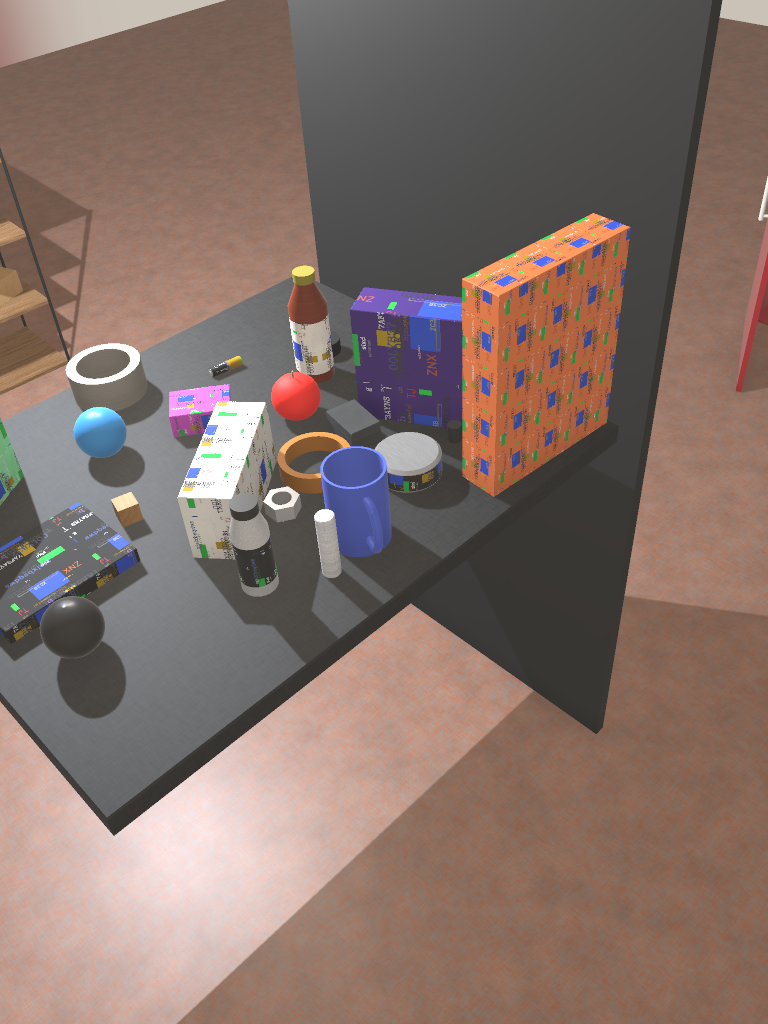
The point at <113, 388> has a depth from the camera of 1313 mm.
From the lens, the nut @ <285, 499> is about 1164 mm away.
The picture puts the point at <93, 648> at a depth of 988 mm.
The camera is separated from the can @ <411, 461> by 1160 mm.
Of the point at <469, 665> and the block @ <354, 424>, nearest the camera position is the block @ <354, 424>.
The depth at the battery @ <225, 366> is 1383 mm.
